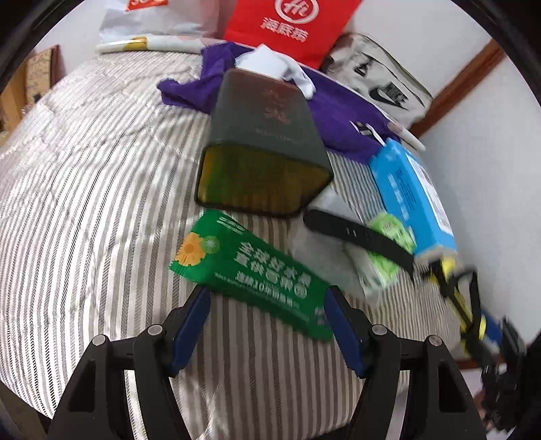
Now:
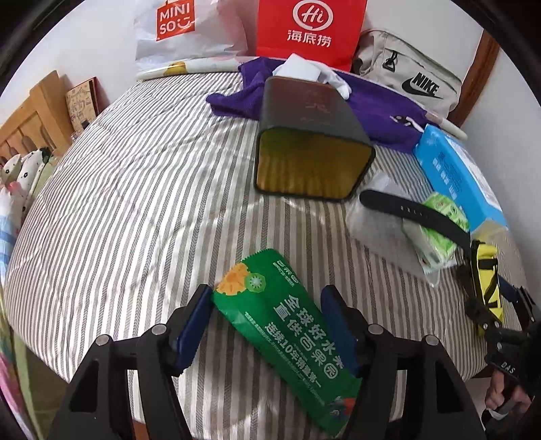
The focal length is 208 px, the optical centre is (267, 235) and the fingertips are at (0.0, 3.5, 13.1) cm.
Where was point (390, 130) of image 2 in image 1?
[349, 139]
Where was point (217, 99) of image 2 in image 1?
[170, 85]
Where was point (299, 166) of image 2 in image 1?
[245, 182]
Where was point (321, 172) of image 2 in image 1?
[269, 189]
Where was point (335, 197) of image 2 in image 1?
[281, 213]
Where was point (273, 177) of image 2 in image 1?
[216, 190]
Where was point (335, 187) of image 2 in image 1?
[282, 203]
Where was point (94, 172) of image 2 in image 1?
[31, 166]
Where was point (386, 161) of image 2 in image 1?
[339, 172]
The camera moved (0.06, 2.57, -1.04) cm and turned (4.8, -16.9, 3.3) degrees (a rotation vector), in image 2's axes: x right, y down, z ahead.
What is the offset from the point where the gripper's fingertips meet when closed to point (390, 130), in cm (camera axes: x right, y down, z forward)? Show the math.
In image 1: (349, 139)
Lens distortion: too large to triangulate
Estimated depth ≈ 20.9 cm
Right of the camera ≈ 15.9 cm
Down from the camera ≈ -13.5 cm
From the fingertips = (right, down, depth) - fingertips = (15.9, -13.5, 20.9) - (0.0, 3.5, 13.1) = (15.9, -17.0, 7.8) cm
Between the fingers? no
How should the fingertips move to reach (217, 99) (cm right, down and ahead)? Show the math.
In image 1: (170, 85)
Lens distortion: too large to triangulate
Estimated depth ≈ 19.9 cm
Right of the camera ≈ -5.8 cm
Down from the camera ≈ -15.8 cm
From the fingertips = (right, down, depth) - fingertips = (-5.8, -15.8, 19.9) - (0.0, 3.5, 13.1) = (-5.8, -19.3, 6.8) cm
Between the fingers? no
